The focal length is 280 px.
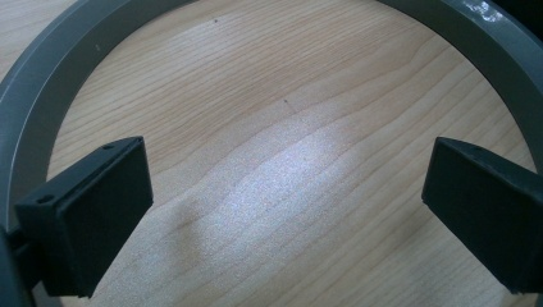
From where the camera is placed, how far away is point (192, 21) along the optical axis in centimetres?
16.5

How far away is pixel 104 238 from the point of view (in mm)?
68

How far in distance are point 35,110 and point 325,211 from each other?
0.431ft

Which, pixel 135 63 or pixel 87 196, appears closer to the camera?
pixel 87 196

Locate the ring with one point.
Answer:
(39, 82)

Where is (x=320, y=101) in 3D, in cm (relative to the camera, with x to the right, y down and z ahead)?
(2.5, -2.7, 14.3)

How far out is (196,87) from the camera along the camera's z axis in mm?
145

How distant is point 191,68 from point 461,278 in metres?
0.158

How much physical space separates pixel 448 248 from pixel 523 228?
0.058m

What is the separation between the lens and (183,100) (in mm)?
141

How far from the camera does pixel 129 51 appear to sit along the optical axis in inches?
6.05

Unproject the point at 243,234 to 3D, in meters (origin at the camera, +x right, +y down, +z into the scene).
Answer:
(-0.011, 0.033, 0.114)

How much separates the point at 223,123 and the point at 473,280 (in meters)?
0.125

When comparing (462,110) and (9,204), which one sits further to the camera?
(462,110)

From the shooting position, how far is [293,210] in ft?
0.391

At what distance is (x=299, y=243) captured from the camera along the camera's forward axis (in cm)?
11.3

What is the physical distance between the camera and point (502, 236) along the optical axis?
6.7cm

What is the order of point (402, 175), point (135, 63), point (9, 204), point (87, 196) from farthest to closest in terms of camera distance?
1. point (135, 63)
2. point (402, 175)
3. point (9, 204)
4. point (87, 196)
